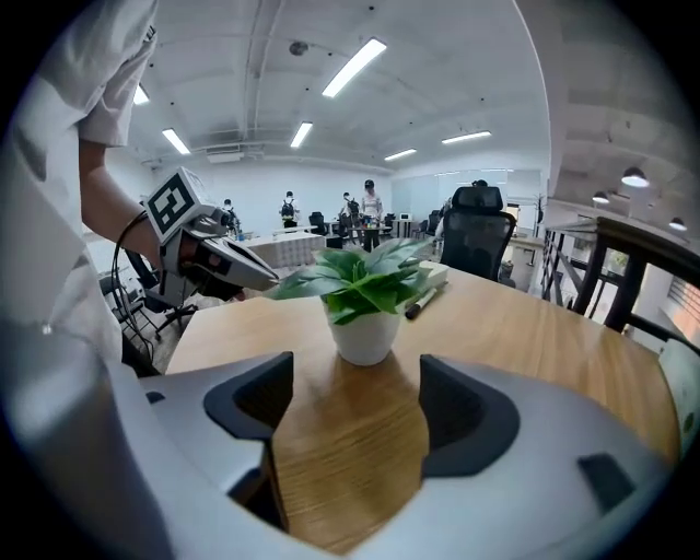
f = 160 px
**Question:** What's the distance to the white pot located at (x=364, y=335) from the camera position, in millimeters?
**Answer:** 170

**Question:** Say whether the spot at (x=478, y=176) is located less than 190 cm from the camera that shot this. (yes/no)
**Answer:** No.

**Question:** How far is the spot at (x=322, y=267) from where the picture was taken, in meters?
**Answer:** 0.173

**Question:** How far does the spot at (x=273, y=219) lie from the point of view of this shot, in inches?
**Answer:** 181.7

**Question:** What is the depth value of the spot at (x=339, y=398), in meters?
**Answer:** 0.156

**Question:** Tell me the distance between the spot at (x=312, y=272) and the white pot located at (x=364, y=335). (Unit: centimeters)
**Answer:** 8.6

